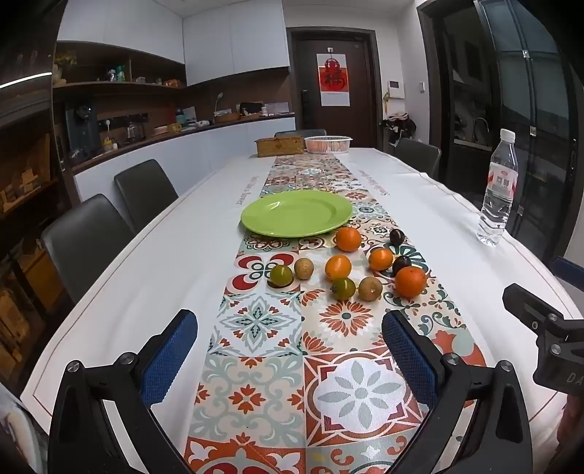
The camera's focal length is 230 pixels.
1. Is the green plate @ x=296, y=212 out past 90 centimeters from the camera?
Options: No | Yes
No
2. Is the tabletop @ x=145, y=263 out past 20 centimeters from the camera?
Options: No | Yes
Yes
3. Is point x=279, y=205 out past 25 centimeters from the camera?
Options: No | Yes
Yes
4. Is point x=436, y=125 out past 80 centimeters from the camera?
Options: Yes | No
Yes
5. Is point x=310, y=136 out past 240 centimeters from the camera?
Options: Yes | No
No
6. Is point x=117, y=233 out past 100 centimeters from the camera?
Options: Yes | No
No
